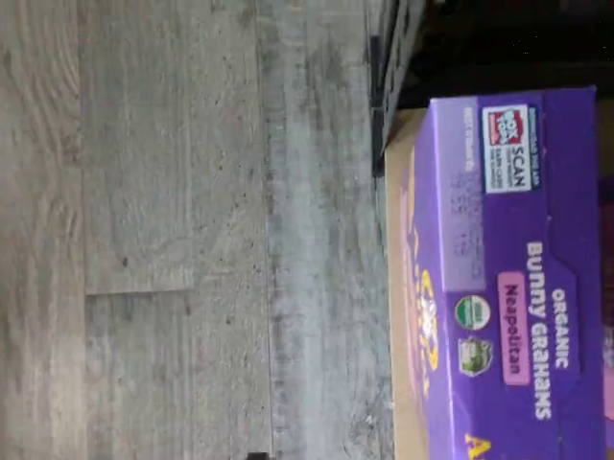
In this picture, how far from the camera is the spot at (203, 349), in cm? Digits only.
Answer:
44.3
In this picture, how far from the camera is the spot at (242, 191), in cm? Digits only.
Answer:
44.9
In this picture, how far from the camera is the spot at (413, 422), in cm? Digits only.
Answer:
36.6
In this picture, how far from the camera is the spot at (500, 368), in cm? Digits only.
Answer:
16.6
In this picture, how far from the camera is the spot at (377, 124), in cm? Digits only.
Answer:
42.7
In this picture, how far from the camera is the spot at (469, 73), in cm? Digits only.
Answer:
32.3
